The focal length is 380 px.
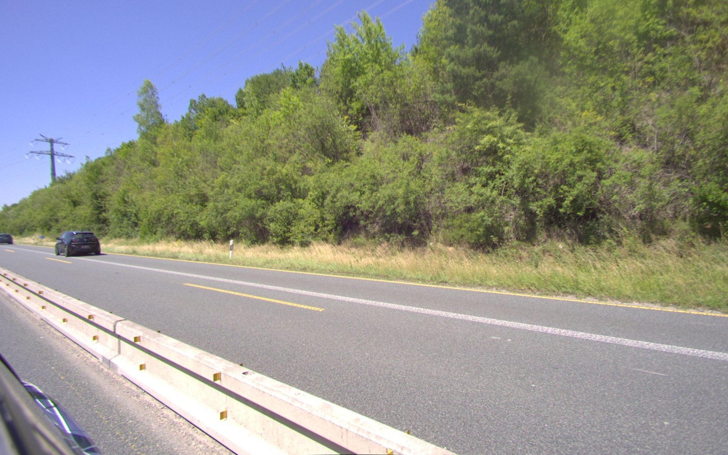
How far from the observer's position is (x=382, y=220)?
52.1 ft

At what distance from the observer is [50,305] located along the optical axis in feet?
20.7

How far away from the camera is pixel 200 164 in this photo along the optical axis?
32.9 meters

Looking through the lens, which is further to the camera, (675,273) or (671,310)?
(675,273)

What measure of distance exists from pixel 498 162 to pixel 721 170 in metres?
6.13

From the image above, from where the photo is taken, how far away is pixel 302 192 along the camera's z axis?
64.1 ft

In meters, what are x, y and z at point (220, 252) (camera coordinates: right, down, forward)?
(-7.10, 1.32, 19.54)

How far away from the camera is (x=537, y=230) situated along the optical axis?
1231cm

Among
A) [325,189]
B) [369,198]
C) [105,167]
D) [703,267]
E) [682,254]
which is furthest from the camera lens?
[105,167]

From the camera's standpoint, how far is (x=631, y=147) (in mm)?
13052

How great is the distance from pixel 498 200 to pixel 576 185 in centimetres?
230

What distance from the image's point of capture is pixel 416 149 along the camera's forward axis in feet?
56.4

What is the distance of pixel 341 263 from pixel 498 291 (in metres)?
6.34

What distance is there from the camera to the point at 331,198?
1664 cm

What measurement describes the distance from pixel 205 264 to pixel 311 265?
19.3 feet

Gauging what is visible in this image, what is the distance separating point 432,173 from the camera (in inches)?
577

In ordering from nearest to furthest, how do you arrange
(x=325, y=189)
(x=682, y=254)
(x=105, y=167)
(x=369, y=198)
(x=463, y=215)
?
(x=682, y=254) → (x=463, y=215) → (x=369, y=198) → (x=325, y=189) → (x=105, y=167)

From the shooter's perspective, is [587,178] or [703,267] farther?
[587,178]

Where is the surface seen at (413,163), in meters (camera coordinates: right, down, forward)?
(2.47, -2.71, 16.83)

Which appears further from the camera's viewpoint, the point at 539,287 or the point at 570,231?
the point at 570,231

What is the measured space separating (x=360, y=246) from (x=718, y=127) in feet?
38.8

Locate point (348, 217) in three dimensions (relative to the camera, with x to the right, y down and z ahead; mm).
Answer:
(-448, -399, 17341)

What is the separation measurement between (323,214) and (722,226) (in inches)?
547
